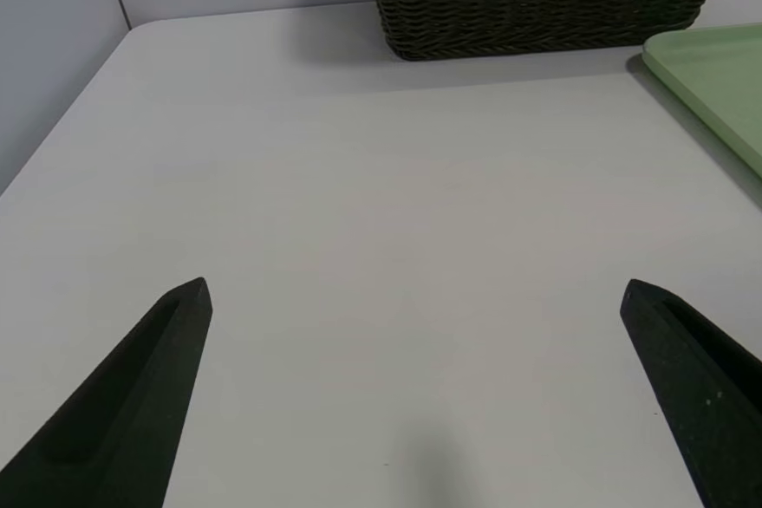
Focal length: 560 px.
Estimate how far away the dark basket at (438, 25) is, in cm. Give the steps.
Real size ≈ 22.9 cm
Edge pixels: (383, 27), (685, 27)
Apparent size = 685 − 383 = 302 px
Depth = focal length × real size / apparent size = 560 × 22.9 / 302 = 42.5 cm
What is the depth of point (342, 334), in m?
0.242
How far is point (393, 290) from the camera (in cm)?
25.9
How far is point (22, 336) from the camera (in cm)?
25.8
